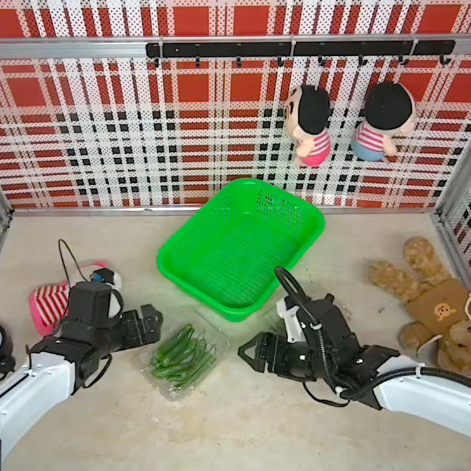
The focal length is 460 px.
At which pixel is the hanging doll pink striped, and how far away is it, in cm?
(307, 113), 96.5 cm
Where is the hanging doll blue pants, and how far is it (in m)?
(389, 108), 0.938 m
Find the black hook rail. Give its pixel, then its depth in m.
(360, 49), 0.896 m
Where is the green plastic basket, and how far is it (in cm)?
(235, 254), 113.9 cm
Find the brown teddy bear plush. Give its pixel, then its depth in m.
(463, 323), 0.899 m
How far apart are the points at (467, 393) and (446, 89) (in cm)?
74.8
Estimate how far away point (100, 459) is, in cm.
84.6
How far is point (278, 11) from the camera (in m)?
0.88
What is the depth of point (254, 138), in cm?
113.4
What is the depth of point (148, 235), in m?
1.20
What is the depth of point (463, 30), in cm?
91.2
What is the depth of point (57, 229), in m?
1.24
